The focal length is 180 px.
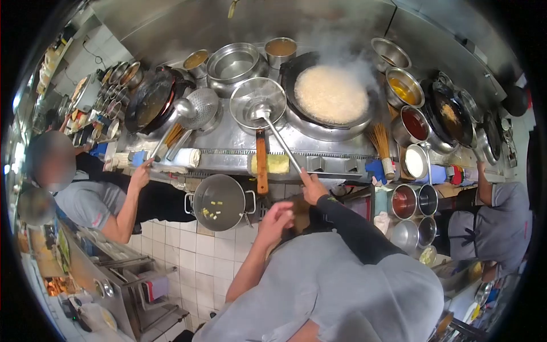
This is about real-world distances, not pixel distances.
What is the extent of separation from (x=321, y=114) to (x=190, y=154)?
62.1cm

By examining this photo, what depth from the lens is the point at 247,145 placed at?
2.854 ft

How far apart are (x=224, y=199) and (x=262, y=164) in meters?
0.425

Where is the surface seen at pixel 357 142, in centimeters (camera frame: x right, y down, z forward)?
(43.1, -14.8, 82.0)

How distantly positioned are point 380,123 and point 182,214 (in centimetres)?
122.7

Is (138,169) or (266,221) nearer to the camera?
(266,221)

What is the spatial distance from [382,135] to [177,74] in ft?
4.000

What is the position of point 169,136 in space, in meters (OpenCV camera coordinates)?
(-0.535, -0.179, 0.776)

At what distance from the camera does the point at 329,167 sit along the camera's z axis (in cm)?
71.4

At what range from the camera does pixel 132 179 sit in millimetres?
546

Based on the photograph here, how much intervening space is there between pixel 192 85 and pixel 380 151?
1132 mm

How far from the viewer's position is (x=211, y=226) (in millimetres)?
897

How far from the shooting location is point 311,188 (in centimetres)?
61.3

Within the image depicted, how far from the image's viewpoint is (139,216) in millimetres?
765

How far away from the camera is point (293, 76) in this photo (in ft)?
2.478

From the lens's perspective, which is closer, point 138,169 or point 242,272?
point 242,272

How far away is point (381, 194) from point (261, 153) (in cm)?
56.1

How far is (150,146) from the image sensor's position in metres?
0.932

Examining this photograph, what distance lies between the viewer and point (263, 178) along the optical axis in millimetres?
652

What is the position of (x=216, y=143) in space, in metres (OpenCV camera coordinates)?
(-0.311, -0.151, 0.915)
